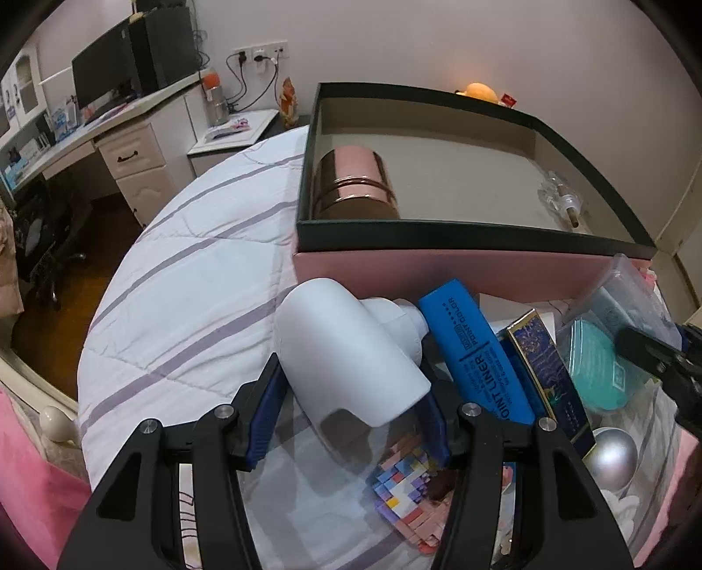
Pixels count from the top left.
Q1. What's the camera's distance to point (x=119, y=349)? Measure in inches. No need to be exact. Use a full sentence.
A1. The z-distance from the camera to point (x=119, y=349) is 5 in.

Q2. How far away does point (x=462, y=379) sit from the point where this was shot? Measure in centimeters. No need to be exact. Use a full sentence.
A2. The range from the camera to point (x=462, y=379) is 9 cm.

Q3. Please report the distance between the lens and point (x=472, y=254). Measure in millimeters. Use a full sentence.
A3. Seen from the camera, point (x=472, y=254) lies at a depth of 104 mm.

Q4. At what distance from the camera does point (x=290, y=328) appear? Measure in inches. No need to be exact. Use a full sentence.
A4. From the viewpoint of this photo, point (x=290, y=328) is 3 in away.

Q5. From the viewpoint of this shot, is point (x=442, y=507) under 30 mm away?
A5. no

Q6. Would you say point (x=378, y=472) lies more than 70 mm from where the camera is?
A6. yes

